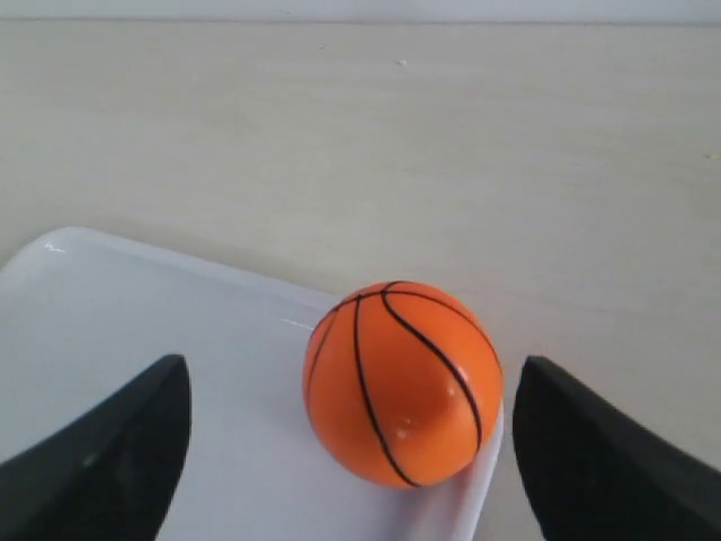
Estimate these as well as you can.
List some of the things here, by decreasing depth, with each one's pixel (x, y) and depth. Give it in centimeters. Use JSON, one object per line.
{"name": "white plastic tray", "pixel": [82, 312], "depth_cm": 27.0}
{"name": "orange basketball", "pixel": [403, 384], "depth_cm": 13.1}

